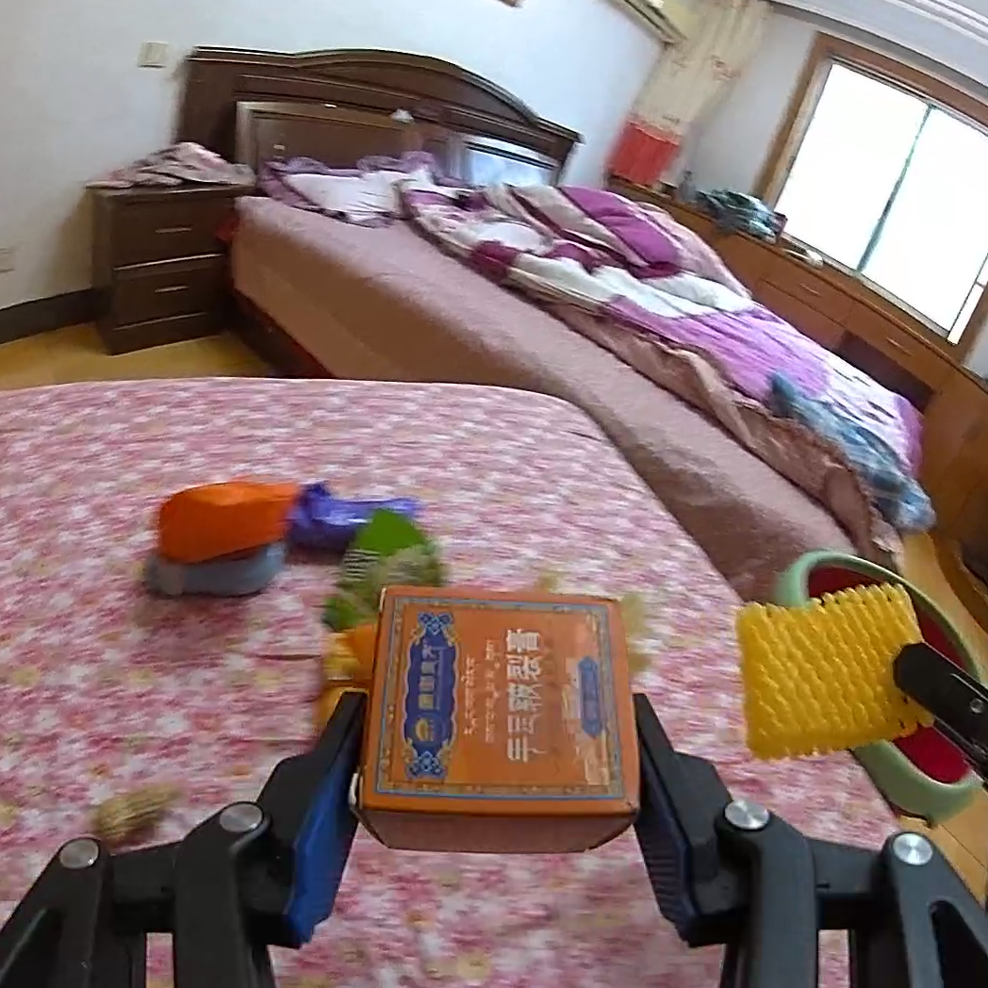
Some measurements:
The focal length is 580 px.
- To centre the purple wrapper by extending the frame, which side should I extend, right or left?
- left
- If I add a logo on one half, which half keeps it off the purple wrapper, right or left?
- right
